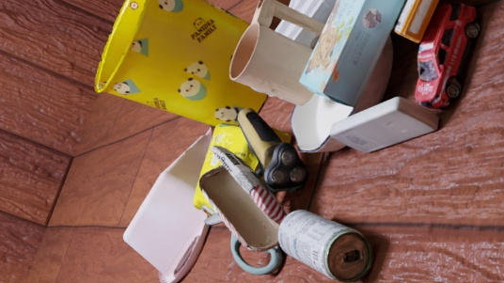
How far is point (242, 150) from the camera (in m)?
1.30
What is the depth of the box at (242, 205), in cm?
113.9
